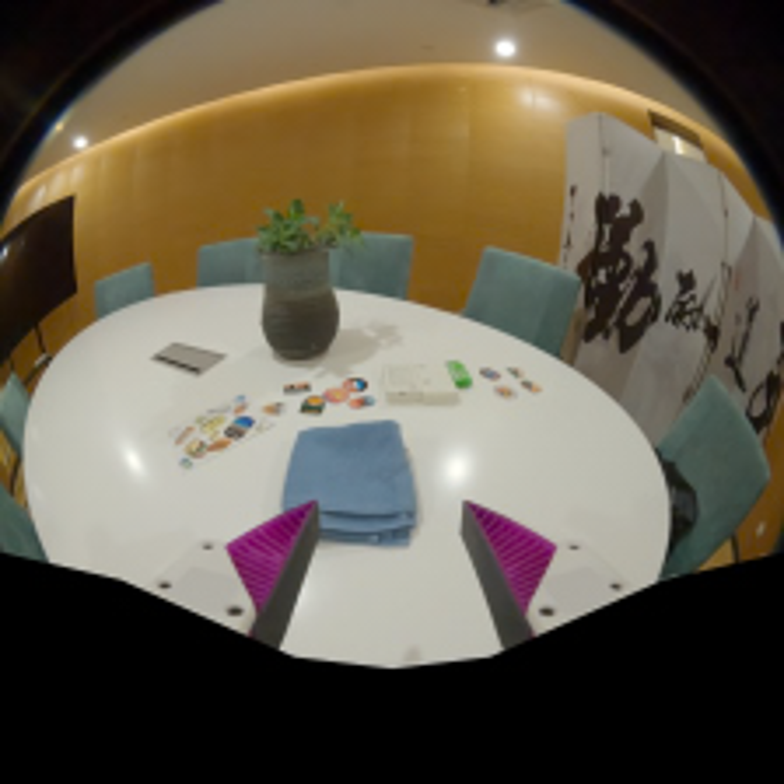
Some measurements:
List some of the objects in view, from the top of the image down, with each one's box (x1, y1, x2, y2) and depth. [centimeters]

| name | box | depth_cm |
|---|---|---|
| green leafy plant | [259, 200, 360, 256] | 55.3 |
| teal chair | [329, 231, 413, 301] | 153.1 |
| teal chair | [196, 238, 262, 287] | 157.0 |
| teal chair | [462, 248, 581, 357] | 120.2 |
| dark ceramic vase | [262, 248, 340, 360] | 66.9 |
| gray notebook | [154, 343, 224, 374] | 76.7 |
| green plastic object | [448, 360, 472, 388] | 70.9 |
| sticker sheet | [168, 396, 284, 469] | 53.4 |
| folded blue cloth | [284, 420, 416, 546] | 42.5 |

